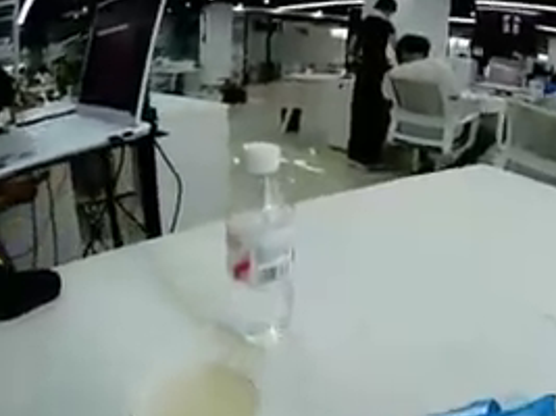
Which vertical direction in the image is the cup near (196,412) from the bottle near (263,215)? Pick up or down.
A) up
B) down
B
The cup near (196,412) is fixed. To meet it, should the bottle near (263,215) go farther from the camera or closer to the camera? Pick one of those two.
A) farther
B) closer
B
is the bottle near (263,215) too wide for a gripper opening of 0.09 metres?
A) Yes
B) No
B
